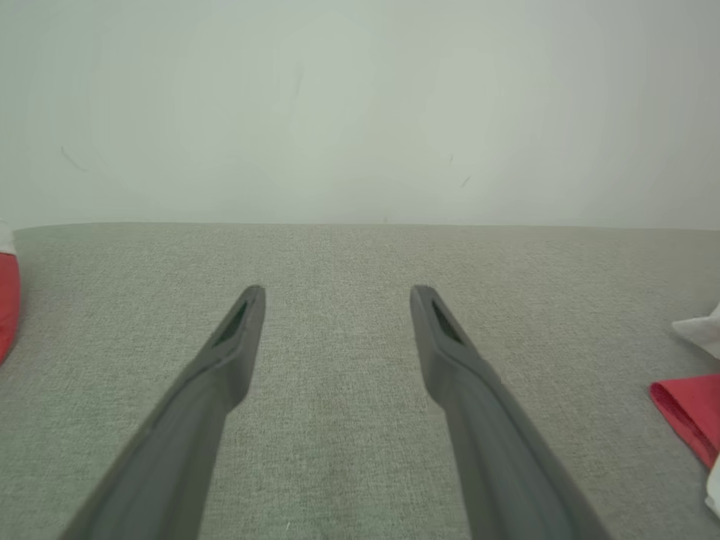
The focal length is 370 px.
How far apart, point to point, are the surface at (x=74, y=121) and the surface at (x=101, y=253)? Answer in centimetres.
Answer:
Somewhere around 25.3 centimetres.
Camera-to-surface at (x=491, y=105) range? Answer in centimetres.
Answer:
The surface at (x=491, y=105) sits about 50.7 centimetres away.
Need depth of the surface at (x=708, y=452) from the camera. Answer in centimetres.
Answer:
20.0 centimetres or so.
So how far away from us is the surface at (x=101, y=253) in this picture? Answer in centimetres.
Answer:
Depth: 29.7 centimetres.
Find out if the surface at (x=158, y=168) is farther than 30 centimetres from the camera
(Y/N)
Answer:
Y
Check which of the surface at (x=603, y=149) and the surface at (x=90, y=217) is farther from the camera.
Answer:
The surface at (x=603, y=149) is the more distant one.
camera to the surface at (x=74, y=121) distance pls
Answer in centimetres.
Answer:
Roughly 42.0 centimetres from the viewpoint.
